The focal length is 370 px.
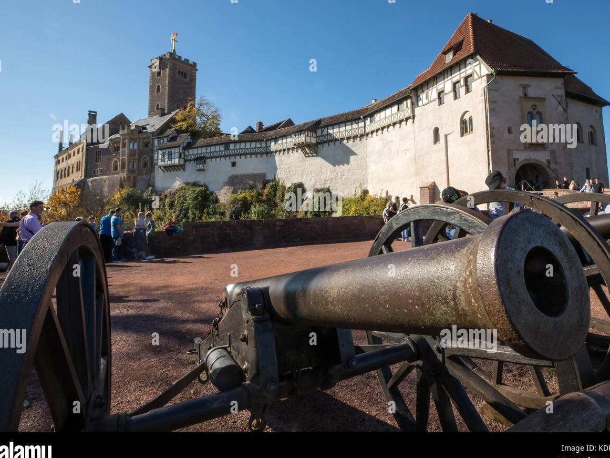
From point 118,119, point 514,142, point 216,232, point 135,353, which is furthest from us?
point 118,119

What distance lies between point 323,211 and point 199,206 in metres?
16.1

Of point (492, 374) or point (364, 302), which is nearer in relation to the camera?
point (364, 302)

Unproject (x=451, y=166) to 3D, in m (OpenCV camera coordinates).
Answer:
(10.22, -4.36, 25.90)

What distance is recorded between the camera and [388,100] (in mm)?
31288

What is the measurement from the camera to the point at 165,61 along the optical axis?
59.2m

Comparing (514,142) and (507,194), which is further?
(514,142)

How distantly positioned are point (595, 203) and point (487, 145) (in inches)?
846

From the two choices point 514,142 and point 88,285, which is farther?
point 514,142

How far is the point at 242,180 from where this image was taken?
140 ft

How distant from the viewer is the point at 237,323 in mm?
1899

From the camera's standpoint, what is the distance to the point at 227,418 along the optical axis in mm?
2468

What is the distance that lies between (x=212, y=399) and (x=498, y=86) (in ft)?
88.4

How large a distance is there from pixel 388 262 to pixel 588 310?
1.43 ft

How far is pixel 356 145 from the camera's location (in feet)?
113

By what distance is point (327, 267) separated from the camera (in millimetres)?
1372

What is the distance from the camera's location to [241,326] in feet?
6.02

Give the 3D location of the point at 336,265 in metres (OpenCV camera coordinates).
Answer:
(0.11, 0.13, 1.33)

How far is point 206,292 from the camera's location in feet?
21.7

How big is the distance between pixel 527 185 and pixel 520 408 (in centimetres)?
2340

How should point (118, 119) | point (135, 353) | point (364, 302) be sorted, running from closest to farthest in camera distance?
point (364, 302) < point (135, 353) < point (118, 119)

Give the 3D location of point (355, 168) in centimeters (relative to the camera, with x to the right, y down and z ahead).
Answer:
(468, -562, 3443)

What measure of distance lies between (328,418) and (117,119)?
243 ft
